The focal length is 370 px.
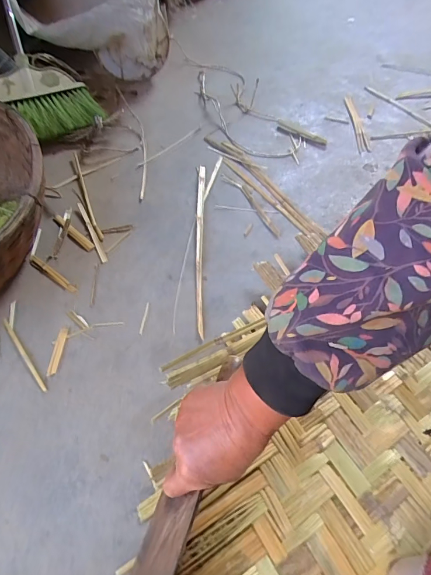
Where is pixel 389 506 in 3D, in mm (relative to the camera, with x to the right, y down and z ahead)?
(190, 238, 400)

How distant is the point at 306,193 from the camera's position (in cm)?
73.1

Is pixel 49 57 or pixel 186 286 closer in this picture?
pixel 186 286

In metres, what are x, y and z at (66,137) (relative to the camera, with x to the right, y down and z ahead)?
(-0.333, -0.337, 0.823)

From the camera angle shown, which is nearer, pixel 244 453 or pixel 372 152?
pixel 244 453

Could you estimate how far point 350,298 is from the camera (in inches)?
9.69

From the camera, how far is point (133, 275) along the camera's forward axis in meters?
0.603

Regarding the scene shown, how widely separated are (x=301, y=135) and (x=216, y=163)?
225 millimetres

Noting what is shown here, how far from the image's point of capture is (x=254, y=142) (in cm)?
84.3

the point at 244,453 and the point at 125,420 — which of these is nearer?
the point at 244,453

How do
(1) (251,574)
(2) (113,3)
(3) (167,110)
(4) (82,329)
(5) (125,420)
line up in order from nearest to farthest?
1. (1) (251,574)
2. (5) (125,420)
3. (4) (82,329)
4. (2) (113,3)
5. (3) (167,110)

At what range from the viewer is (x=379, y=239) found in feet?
0.770

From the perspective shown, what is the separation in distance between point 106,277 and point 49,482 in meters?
0.301

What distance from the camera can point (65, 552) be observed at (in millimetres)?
377

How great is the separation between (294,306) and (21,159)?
62.6 centimetres

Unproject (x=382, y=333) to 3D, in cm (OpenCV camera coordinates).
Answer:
(11.9, 3.3, 26.3)

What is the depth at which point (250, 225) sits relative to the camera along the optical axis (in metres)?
0.673

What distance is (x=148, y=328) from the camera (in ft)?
1.788

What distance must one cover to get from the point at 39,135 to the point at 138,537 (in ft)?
2.561

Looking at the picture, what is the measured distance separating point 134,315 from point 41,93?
597 mm

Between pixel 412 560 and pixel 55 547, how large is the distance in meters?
0.357

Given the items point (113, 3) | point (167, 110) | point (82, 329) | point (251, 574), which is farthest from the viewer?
point (167, 110)

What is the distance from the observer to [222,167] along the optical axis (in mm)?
780
